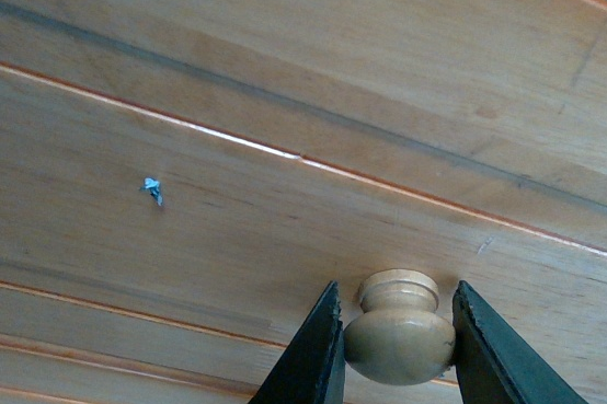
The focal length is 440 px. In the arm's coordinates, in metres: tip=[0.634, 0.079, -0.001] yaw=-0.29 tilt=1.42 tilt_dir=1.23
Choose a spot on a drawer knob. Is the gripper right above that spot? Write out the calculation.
Drawer knob: at (400, 339)
Where the gripper would land: (385, 294)
Gap right in the picture ≈ 0.000 m
Gap up in the picture ≈ -0.015 m
Picture right, in the arm's axes = (cos(yaw), sin(yaw)) = (cos(-0.29), sin(-0.29)) = (0.958, -0.286)
Picture up, in the arm's axes = (-sin(yaw), cos(yaw)) = (0.286, 0.958)
Move = gap right * picture right + gap up * picture up = 0.000 * (0.958, -0.286) + (-0.015) * (0.286, 0.958) = (-0.004, -0.014) m
New position = tip + move = (0.634, 0.079) + (-0.004, -0.014) = (0.630, 0.065) m
Distance to move = sqrt((-0.004)^2 + (-0.014)^2) = 0.015 m
Lined up (within 0.02 m)? 0.015 < 0.02, so yes
